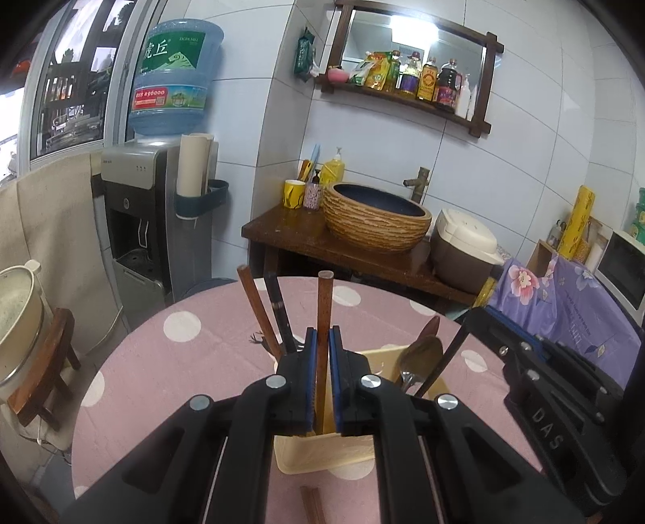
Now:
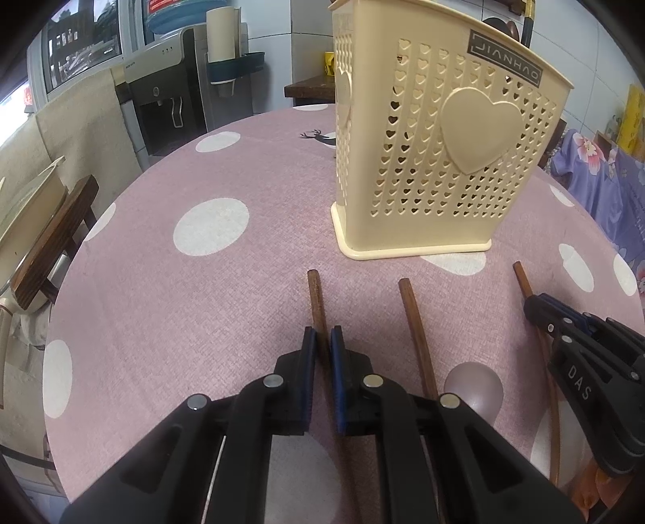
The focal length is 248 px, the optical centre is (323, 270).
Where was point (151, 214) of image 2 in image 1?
[142, 409]
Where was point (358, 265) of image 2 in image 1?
[289, 478]
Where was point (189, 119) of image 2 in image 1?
[153, 244]
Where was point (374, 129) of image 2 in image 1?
[296, 458]
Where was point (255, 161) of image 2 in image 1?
[216, 372]
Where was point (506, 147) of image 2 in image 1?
hidden
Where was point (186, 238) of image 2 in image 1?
hidden
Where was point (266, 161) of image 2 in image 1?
[224, 374]
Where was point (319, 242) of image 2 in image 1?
hidden
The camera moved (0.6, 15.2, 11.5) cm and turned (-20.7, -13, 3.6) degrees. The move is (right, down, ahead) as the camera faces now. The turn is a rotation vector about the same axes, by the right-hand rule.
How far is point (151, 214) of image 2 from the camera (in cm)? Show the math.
In image 1: (142, 409)
Lens distortion: too large to triangulate
Depth ≈ 19.9 cm
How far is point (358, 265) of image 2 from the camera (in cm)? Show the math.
In image 1: (289, 478)
Lens distortion: too large to triangulate
Depth ≈ 16.1 cm
